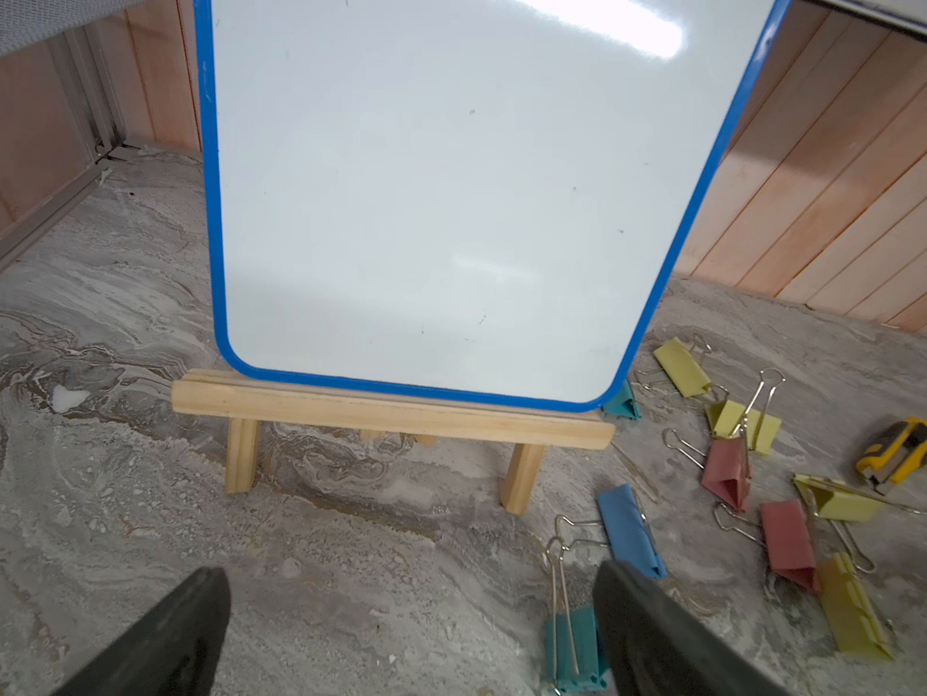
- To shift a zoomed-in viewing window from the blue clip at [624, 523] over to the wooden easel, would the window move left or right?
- Left.
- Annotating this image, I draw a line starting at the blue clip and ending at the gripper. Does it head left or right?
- Left.
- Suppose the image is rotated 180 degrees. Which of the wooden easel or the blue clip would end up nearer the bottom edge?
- The wooden easel.
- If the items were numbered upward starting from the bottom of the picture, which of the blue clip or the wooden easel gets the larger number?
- The wooden easel.
